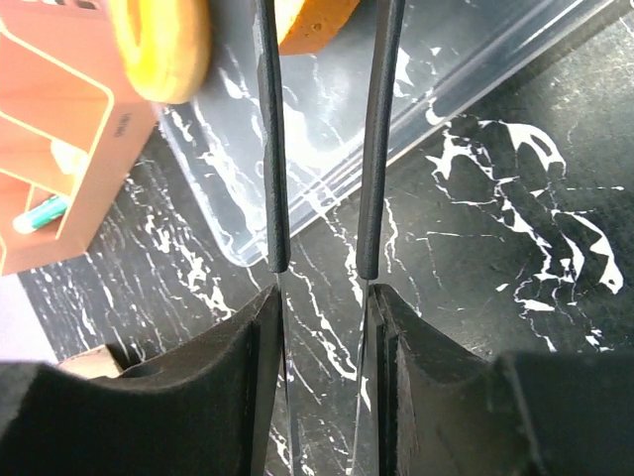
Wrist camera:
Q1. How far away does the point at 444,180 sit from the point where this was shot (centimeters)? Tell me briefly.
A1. 19.6 cm from the camera.

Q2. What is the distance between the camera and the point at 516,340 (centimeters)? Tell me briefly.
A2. Estimated at 19.0 cm.

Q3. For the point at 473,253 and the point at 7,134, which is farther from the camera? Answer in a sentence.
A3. The point at 7,134 is further.

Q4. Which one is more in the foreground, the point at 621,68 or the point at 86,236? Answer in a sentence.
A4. It looks like the point at 621,68 is nearer.

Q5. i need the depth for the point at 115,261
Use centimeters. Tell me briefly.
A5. Estimated at 50.0 cm.

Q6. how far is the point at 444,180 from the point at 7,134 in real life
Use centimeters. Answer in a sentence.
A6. That's roughly 37.9 cm.

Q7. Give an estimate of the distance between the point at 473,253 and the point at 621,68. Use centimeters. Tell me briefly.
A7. Best guess: 9.2 cm.

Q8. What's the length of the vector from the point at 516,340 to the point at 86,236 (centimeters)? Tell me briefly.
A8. About 48.7 cm.

